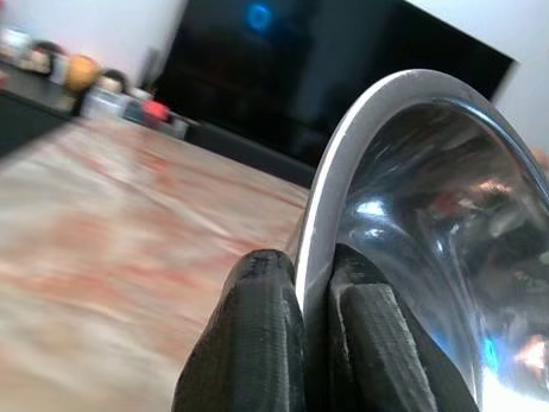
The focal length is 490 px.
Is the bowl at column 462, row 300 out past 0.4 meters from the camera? no
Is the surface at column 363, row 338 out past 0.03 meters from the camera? yes
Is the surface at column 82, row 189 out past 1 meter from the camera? no
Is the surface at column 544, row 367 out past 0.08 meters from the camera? yes
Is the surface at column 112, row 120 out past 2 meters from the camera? no
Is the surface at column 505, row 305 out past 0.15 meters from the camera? yes
